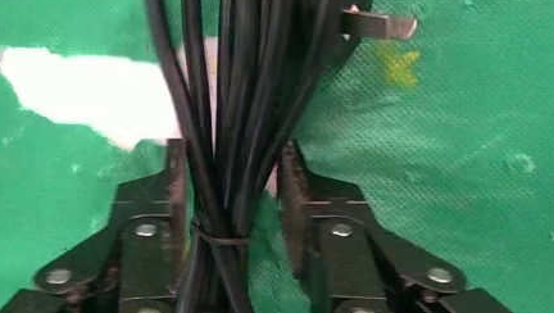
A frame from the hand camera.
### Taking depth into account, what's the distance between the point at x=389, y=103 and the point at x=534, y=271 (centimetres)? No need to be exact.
6 centimetres.

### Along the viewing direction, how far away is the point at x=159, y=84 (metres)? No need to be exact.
0.18 metres.

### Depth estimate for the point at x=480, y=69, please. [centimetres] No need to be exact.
17 centimetres.

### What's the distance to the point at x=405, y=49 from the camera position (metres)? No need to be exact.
0.17 metres.

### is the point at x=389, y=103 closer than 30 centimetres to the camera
Yes.

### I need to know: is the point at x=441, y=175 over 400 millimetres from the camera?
No.

